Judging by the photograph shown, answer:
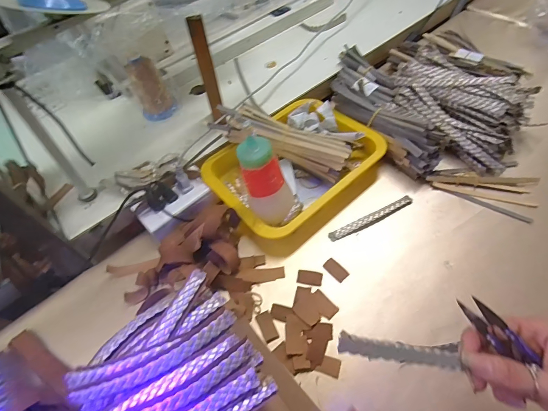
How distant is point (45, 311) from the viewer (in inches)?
17.72

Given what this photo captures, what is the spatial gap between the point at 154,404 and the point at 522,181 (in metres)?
0.55

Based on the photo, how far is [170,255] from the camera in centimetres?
43.7

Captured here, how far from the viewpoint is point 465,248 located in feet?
1.45

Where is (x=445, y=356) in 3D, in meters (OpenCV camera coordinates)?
(0.130, 0.114, 0.248)

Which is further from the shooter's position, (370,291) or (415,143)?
(415,143)

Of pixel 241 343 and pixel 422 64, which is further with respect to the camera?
pixel 422 64

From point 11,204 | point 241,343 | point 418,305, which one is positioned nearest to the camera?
point 241,343

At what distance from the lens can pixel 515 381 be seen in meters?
0.23

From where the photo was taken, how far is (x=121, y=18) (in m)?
0.60

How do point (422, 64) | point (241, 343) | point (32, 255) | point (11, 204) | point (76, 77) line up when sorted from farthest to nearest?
point (76, 77) → point (422, 64) → point (32, 255) → point (11, 204) → point (241, 343)

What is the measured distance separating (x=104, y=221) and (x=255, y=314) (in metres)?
0.28

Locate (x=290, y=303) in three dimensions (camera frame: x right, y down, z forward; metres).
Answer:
(0.021, 0.125, 0.421)

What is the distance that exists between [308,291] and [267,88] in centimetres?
38.4

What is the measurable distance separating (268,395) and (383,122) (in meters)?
0.42

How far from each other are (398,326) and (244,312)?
0.617ft

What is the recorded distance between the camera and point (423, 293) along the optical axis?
1.373ft

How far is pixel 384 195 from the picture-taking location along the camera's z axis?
50.5cm

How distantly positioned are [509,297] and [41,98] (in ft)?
3.02

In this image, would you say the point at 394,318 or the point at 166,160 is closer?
the point at 394,318

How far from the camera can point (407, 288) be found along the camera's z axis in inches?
16.56

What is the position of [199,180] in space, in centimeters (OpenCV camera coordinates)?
(-11.8, -4.0, 51.8)

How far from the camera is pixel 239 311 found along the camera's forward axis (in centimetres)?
41.1
